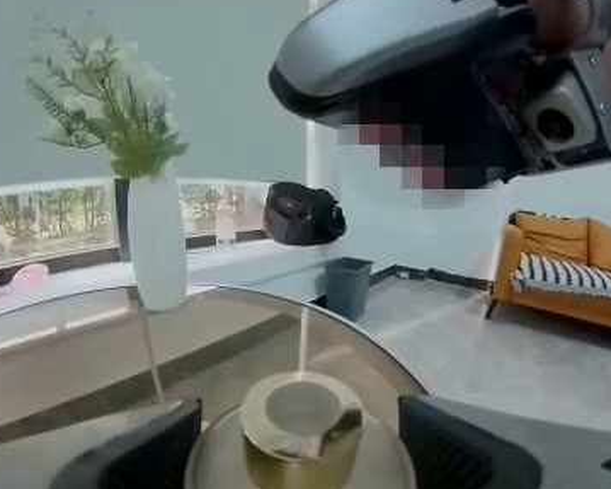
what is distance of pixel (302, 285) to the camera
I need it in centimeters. About 120.9 centimeters.
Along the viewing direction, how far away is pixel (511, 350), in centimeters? It's roughly 95.4 centimeters from the lens.
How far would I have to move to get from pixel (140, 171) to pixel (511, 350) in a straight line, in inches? approx 57.8 inches
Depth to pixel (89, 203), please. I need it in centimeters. I'd say 73.7 centimeters.
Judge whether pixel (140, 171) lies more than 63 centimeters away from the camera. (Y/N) N
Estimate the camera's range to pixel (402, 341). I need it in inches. About 42.2 inches from the camera.
